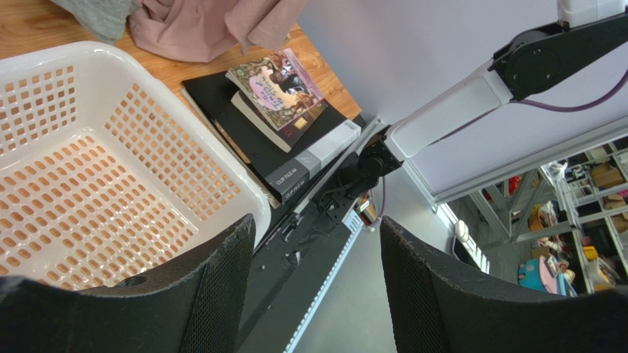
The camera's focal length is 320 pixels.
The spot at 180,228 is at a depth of 39.8 cm.
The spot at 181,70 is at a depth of 50.2 cm.
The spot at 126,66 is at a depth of 32.9 cm.
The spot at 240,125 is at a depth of 52.2 cm.
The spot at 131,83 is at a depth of 33.7 cm.
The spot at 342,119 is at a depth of 71.7 cm.
